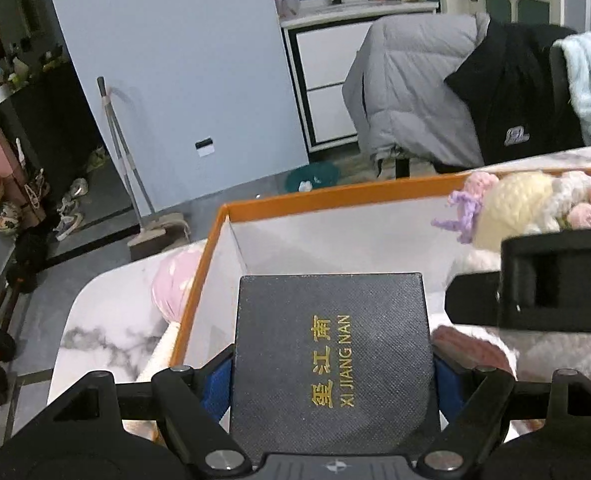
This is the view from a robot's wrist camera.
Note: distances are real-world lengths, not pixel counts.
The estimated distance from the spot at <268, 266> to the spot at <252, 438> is 18.2 centimeters.
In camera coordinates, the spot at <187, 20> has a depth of 132.6 centimeters.
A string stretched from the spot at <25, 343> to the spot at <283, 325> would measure 194.1 centimeters.
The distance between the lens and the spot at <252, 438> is 10.5 centimeters.
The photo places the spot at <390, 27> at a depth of 70.6 centimeters.
